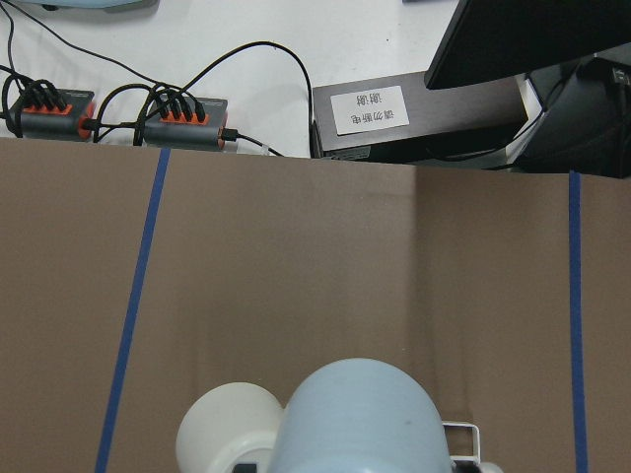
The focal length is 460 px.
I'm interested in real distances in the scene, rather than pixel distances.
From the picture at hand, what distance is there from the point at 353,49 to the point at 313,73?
0.064 meters

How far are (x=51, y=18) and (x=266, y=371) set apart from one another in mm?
583

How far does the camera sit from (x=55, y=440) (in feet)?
1.286

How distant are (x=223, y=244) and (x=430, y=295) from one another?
19.8cm

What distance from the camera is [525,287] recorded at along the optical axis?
41.4 centimetres

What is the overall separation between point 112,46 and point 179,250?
1.181ft

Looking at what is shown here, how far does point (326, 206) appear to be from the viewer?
440 mm

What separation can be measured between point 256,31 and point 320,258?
36.5 centimetres

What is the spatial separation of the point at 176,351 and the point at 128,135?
30.4 cm

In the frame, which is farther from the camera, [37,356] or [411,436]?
[37,356]

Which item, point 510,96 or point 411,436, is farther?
point 510,96

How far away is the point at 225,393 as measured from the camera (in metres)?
0.296

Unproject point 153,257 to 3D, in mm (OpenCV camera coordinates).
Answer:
(-155, 21, 432)

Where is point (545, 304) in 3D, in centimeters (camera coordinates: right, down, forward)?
(20.6, 6.3, 41.0)

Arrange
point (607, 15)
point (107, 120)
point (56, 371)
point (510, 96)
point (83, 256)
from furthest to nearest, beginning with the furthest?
point (107, 120) → point (510, 96) → point (83, 256) → point (56, 371) → point (607, 15)

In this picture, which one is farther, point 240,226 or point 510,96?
point 510,96

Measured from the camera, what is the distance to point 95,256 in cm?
43.4

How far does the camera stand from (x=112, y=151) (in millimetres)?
462

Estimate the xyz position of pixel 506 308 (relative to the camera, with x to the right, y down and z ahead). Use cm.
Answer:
(17.0, 6.6, 41.0)

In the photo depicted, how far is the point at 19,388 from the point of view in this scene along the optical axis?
40.4cm

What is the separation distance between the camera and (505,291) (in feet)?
1.359

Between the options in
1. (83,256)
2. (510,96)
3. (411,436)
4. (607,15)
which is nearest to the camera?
(411,436)

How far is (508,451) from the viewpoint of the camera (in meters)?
0.379
